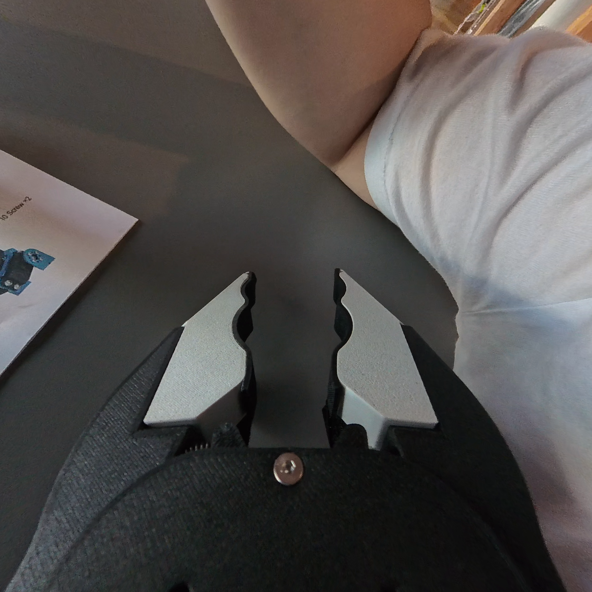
Of the two, the bare dark table seen at (160, 128) and the surface at (540, 368), the farther is the bare dark table seen at (160, 128).
The depth at the surface at (18, 347) is 0.109 meters.
Relative to the camera, the surface at (142, 92) sits at a depth of 0.180 meters.
The range from the camera to the surface at (112, 590) is 0.037 meters.
